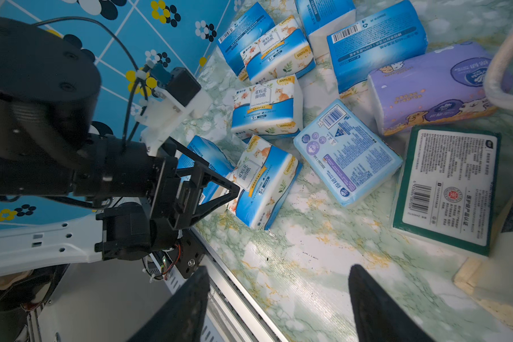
In gripper-forward terms, how far away is the blue tissue pack at (351, 159) from the tips? 0.192m.
For alignment with the blue tissue pack at (351, 159), is a rightward move of the end effector required? Yes.
